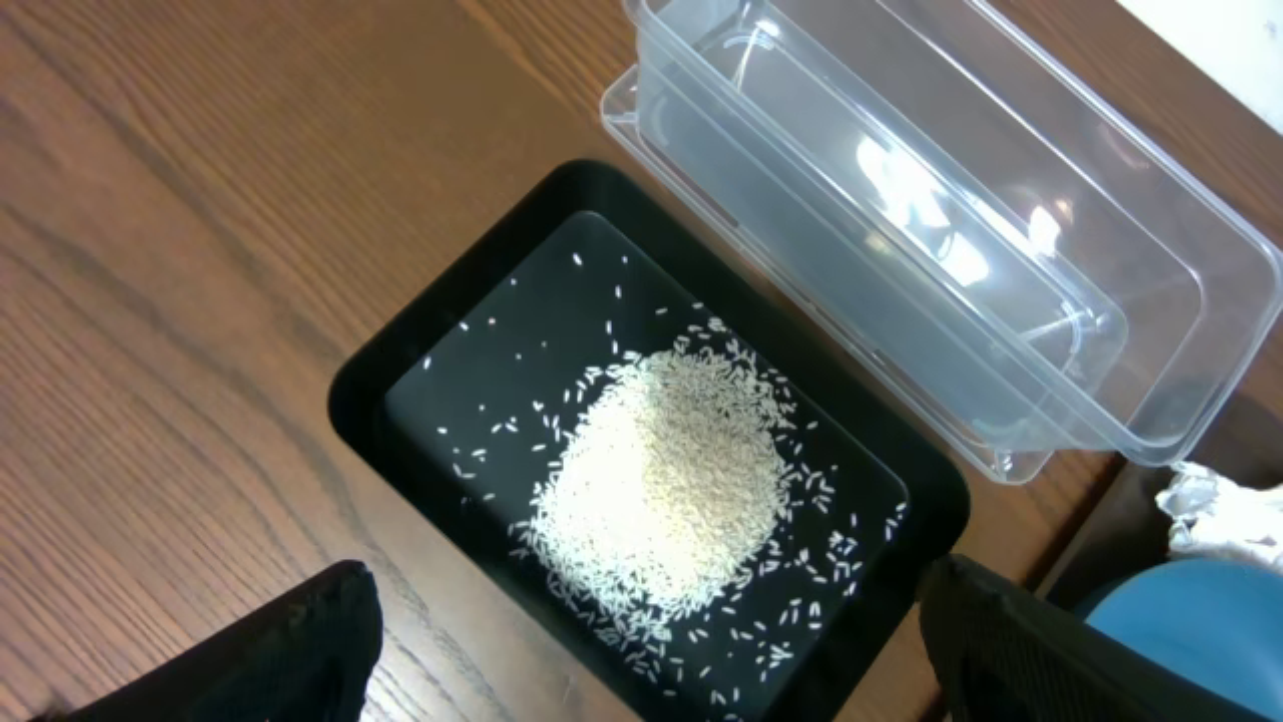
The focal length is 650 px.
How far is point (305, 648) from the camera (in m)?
0.08
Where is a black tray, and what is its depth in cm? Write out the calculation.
Position in the image: (510, 364)
Endpoints: (447, 269), (870, 659)
Size in the image = sqrt((870 - 447)**2 + (659 - 269)**2) = 575 px
True size ~ 28.4 cm
Distance = focal length * true size / size in the image = 650 * 28.4 / 575 = 32.1 cm
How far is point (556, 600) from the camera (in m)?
0.32
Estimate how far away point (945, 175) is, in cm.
39.7
